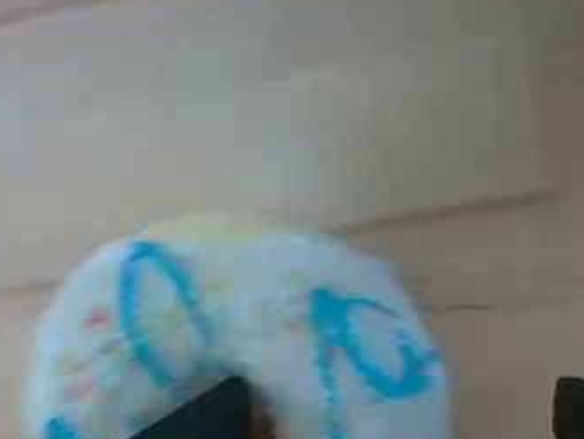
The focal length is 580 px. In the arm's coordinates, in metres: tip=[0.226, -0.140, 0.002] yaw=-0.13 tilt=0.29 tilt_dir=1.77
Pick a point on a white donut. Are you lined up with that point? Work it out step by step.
White donut: pixel (207, 300)
Going straight down, the gripper lands at: (404, 378)
Error right in the image ≈ -0.038 m
Error up in the image ≈ 0.018 m
Image right, in the arm's axes = (cos(yaw), sin(yaw)) = (cos(-0.13), sin(-0.13)) = (0.992, -0.130)
Image up, in the arm's axes = (-sin(yaw), cos(yaw)) = (0.130, 0.992)
Move = error right × image right + error up × image up = -0.038 × (0.992, -0.130) + 0.018 × (0.130, 0.992) = (-0.035, 0.023) m
Target = tip + move = (0.226, -0.140) + (-0.035, 0.023) = (0.191, -0.117) m
Length of the move = √((-0.035)² + 0.023²) = 0.042 m
Lined up (within 0.02 m)? 0.042 ≥ 0.02, so no
